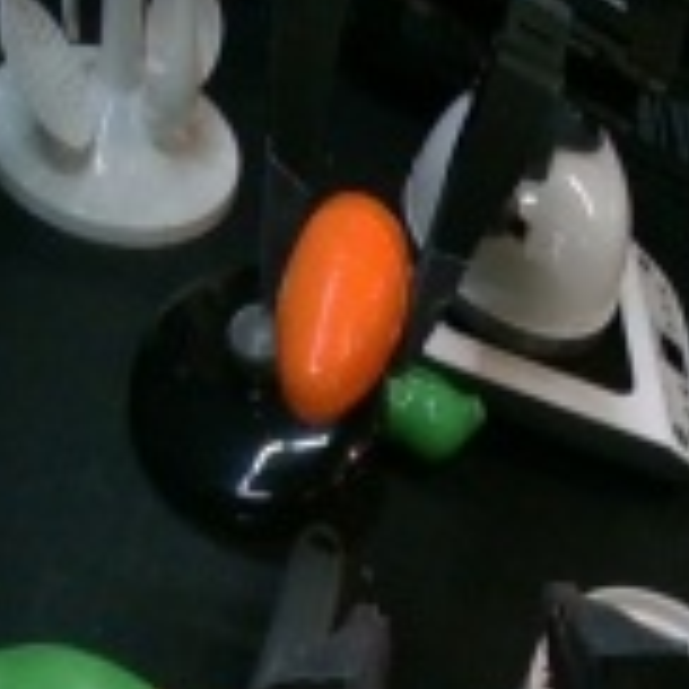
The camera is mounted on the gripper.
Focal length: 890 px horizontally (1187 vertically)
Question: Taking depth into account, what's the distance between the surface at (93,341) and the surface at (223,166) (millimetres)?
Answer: 131 mm

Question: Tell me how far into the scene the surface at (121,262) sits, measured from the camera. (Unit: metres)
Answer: 0.463 m

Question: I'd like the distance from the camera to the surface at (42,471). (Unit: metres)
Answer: 0.370 m

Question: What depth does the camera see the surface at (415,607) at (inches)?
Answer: 14.7 in

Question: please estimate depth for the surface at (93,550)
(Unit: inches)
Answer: 13.8 in

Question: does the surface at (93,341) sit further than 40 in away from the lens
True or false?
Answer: false

